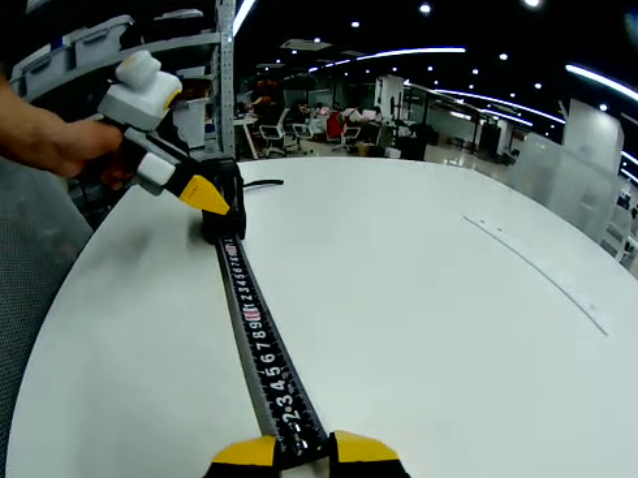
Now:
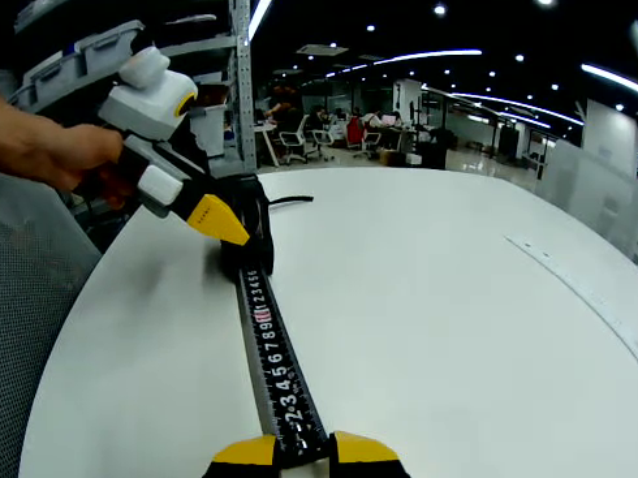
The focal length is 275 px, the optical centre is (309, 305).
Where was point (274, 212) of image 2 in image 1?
[249, 193]
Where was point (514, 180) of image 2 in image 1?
[495, 175]
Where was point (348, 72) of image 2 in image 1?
[331, 67]
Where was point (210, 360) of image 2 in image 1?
[191, 298]
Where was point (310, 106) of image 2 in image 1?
[291, 100]
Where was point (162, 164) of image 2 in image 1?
[157, 152]
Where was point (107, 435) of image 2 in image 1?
[101, 361]
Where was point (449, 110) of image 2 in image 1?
[431, 106]
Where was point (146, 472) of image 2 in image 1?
[133, 384]
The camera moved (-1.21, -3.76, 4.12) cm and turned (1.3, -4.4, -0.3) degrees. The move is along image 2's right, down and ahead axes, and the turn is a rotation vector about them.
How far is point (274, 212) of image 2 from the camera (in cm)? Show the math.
Same point in image 1: (249, 193)
Lens distortion: too large to triangulate
Depth ≈ 37.7 cm
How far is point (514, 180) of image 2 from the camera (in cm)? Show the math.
Same point in image 1: (495, 175)
Lens distortion: too large to triangulate
Depth ≈ 353.5 cm
